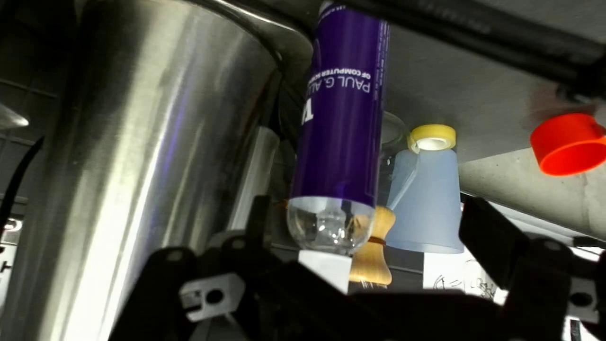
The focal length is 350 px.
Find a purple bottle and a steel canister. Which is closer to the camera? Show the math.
Purple bottle: at (340, 109), depth ≈ 18.2 cm
Steel canister: at (141, 156), depth ≈ 20.3 cm
Compare the depths: 18.2 < 20.3
Answer: purple bottle
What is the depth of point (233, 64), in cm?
23.2
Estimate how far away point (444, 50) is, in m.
0.254
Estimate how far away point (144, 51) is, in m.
0.214
